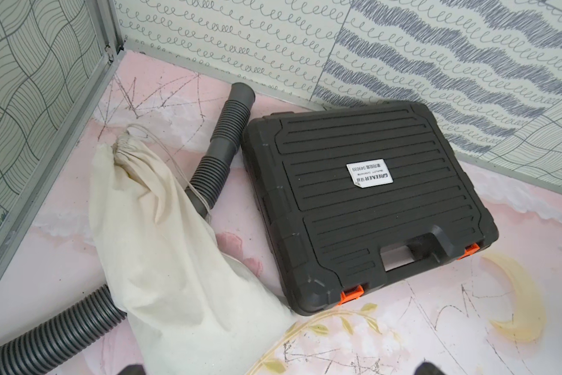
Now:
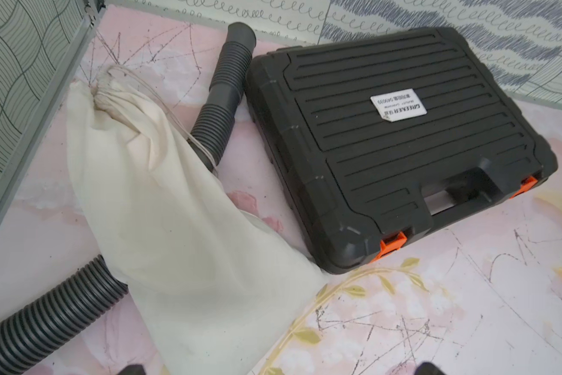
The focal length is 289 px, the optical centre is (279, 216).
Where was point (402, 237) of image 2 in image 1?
[360, 290]
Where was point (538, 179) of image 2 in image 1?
[481, 247]
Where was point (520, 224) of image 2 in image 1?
[467, 279]
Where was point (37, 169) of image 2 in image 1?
[53, 199]
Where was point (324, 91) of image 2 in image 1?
[307, 157]
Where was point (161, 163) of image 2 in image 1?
[165, 219]
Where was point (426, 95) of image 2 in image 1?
[394, 166]
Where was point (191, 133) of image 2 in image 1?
[190, 182]
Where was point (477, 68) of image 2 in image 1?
[440, 144]
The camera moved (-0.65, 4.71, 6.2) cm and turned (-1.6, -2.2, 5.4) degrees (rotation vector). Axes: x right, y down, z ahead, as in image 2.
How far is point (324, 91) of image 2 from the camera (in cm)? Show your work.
Same point in image 1: (307, 157)
Lens distortion: small, but non-square pixels can throw off triangulation
Depth by eye: about 36.0 cm
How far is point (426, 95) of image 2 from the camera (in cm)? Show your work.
Same point in image 1: (394, 166)
Lens distortion: small, but non-square pixels can throw off triangulation
Depth by eye: about 39.3 cm
